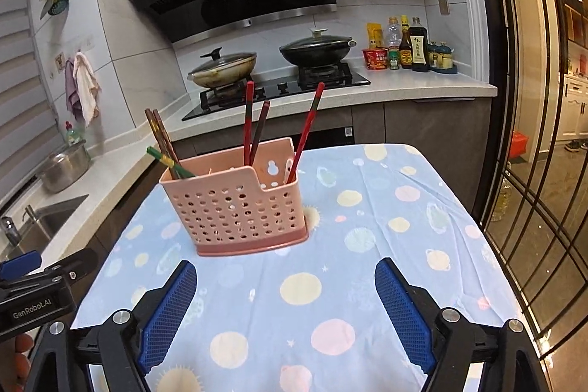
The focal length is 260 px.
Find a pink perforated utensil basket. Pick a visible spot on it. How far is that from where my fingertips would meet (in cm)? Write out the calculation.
Where the fingertips would meet: at (288, 266), depth: about 12.9 cm
Pink perforated utensil basket: at (233, 210), depth: about 34.1 cm
Ahead = object depth - fingertip depth = 34.1 - 12.9 = 21.2 cm
Right of the fingertips: about -7.3 cm
Down from the fingertips: about -1.8 cm
Straight-line distance = sqrt(ahead^2 + right^2 + down^2) = sqrt(21.2^2 + (-7.3)^2 + (-1.8)^2) = 22.5 cm
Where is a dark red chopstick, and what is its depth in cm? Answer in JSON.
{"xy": [320, 88], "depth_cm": 31.8}
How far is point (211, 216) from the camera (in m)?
0.35
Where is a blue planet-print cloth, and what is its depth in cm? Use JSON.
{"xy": [285, 357], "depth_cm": 24.2}
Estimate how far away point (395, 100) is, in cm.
79.6
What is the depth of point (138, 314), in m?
0.07
